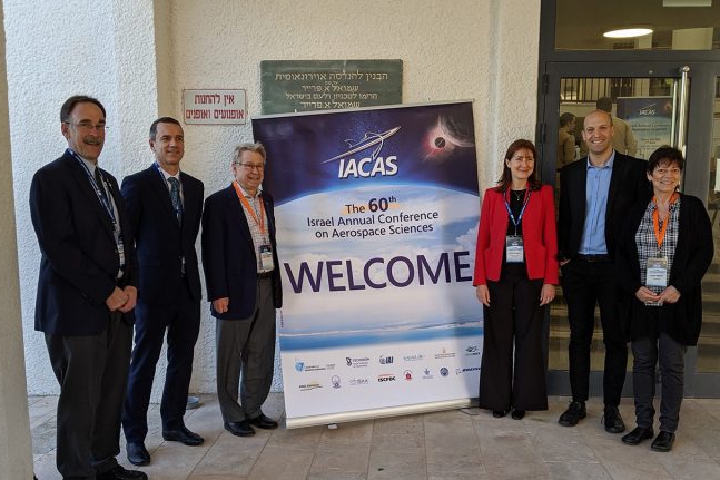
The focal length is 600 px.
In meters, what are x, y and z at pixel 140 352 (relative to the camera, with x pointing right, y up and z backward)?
(-1.21, -0.62, -3.30)

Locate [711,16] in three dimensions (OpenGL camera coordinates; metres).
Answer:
(2.36, 1.50, -4.06)

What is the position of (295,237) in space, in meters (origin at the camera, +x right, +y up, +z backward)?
(-0.40, 0.01, -3.74)

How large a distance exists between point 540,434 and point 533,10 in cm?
273

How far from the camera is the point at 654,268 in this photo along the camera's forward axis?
3286mm

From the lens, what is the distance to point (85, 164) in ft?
9.07

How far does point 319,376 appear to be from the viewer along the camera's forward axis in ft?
12.1

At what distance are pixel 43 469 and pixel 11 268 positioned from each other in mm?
1240

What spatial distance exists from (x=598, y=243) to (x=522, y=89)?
1.18 meters

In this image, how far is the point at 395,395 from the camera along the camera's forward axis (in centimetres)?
379

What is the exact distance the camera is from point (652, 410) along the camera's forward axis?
3438mm

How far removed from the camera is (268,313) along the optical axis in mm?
3659

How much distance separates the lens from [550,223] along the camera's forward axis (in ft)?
12.1

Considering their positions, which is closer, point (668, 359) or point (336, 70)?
point (668, 359)

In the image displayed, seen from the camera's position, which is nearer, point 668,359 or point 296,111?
point 668,359

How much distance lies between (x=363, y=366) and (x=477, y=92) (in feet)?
6.67

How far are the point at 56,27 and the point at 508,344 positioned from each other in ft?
12.2

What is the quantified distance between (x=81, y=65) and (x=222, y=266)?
1.89 metres

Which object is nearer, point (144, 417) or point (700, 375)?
point (144, 417)

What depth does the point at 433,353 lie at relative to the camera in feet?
12.7

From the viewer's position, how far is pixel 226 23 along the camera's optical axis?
4186mm
